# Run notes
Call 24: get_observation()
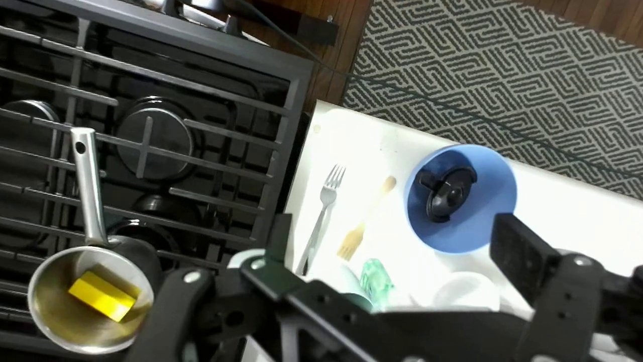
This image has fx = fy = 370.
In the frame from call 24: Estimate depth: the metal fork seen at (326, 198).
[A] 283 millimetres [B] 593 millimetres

B

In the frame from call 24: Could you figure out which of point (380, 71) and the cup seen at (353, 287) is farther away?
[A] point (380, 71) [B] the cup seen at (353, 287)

A

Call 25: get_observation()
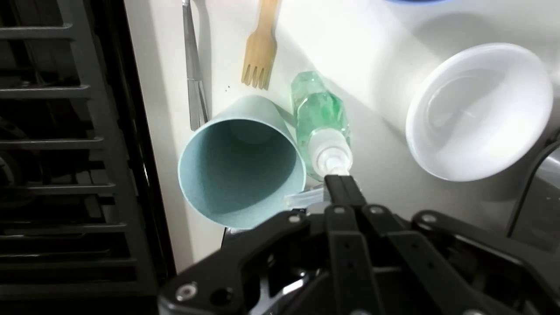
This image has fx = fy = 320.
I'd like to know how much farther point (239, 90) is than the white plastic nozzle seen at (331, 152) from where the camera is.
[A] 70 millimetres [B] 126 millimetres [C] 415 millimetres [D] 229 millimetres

B

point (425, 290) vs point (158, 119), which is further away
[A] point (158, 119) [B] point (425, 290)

A

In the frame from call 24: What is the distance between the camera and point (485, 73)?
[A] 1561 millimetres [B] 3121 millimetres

A

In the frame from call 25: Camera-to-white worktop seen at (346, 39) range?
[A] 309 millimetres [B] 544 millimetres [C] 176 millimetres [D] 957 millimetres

A

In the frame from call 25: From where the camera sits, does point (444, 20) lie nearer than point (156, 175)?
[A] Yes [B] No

A

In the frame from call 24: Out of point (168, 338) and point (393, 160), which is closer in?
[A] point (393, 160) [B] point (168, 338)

B

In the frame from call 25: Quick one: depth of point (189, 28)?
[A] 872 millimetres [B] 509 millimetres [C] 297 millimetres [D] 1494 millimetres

C

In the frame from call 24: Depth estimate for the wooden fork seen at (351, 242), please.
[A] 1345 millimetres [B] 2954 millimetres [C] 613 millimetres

C

